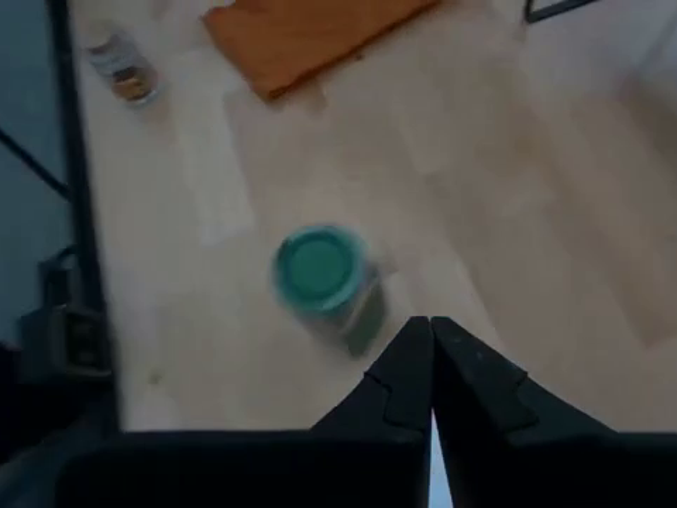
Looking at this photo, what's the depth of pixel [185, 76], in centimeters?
42.5 cm

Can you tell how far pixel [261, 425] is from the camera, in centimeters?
29.6 cm

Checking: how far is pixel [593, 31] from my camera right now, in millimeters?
376 mm

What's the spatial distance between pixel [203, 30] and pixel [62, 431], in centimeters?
35.6 cm

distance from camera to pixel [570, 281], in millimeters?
297 mm

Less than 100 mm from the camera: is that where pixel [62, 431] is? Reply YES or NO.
NO

